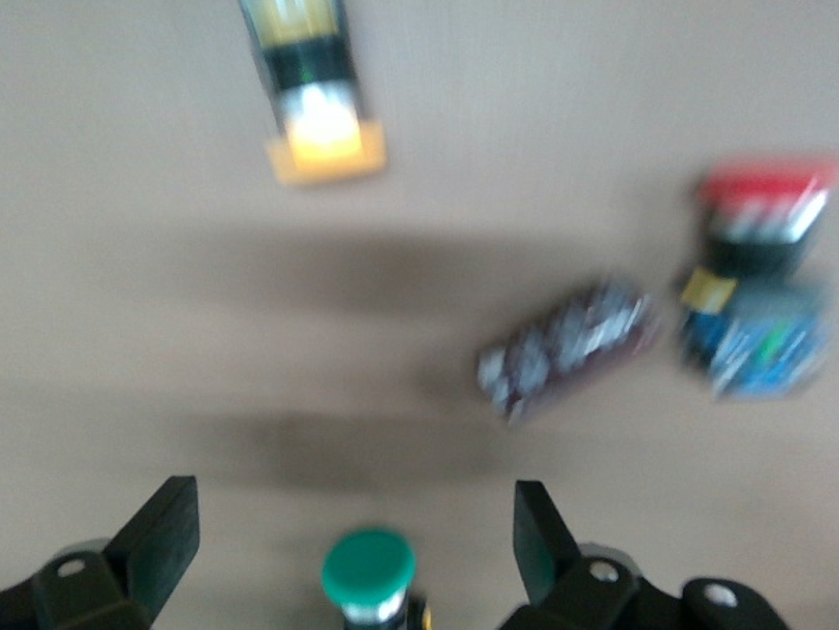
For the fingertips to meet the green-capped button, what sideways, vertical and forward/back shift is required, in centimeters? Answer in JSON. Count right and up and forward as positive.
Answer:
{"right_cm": 0.0, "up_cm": -6.2, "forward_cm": 5.8}
